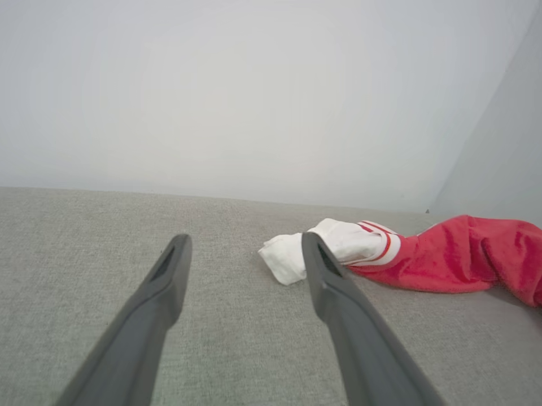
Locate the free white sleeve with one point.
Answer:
[284, 259]

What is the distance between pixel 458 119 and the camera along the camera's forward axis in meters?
0.596

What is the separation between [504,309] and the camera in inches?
11.05

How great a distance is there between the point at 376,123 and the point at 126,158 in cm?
44.9

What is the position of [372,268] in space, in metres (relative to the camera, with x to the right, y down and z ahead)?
(0.093, 0.060, 0.263)

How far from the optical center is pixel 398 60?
1.571 feet

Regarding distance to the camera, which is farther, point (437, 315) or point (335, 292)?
point (437, 315)

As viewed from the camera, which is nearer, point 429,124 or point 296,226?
point 296,226

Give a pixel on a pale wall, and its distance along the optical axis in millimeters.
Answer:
(173,84), 387 millimeters

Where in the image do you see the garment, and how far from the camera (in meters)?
(484, 254), 0.292 meters

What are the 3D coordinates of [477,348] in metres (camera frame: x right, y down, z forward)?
(0.167, 0.118, 0.232)

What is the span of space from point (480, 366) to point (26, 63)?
1.888 feet

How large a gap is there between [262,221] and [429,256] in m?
0.173

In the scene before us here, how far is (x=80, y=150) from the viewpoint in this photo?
400mm

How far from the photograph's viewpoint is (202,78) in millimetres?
394

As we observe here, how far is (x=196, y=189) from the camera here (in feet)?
1.598

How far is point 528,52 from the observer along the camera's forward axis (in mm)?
564

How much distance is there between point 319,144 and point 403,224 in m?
0.201

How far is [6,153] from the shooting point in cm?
37.0

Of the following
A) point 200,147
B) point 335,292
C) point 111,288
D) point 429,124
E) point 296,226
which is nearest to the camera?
point 335,292
